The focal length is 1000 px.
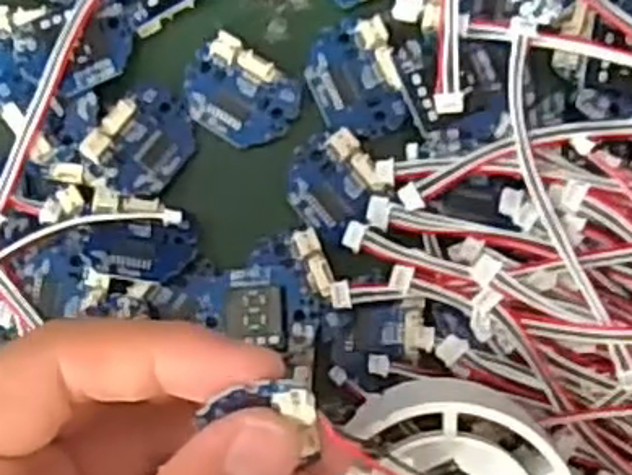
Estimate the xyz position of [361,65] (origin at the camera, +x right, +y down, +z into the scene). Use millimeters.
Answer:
(11, -43, 253)

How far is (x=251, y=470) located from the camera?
0.574 feet

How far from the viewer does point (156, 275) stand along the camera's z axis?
24.2 cm

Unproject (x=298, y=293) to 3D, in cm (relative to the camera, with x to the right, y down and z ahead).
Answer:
(-0.5, 1.4, 24.2)

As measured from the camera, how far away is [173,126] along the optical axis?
250 mm

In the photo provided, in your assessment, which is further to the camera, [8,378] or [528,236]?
[528,236]

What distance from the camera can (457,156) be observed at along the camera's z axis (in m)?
0.241

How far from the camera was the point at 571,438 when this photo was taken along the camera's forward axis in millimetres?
230

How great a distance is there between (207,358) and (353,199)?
0.267 feet

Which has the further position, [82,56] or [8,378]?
[82,56]

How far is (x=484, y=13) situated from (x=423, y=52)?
21mm

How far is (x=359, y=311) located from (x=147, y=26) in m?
0.090

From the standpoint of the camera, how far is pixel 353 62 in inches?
9.96

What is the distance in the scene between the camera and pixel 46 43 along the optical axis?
0.244 meters

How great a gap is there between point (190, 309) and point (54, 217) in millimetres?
41

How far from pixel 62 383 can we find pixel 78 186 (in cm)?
8.5

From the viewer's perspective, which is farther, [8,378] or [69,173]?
[69,173]

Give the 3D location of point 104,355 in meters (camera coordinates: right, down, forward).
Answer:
(-0.038, 0.021, 0.176)

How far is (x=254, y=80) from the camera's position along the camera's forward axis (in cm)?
25.1

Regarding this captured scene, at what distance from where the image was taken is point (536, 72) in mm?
253

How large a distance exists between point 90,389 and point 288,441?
37mm
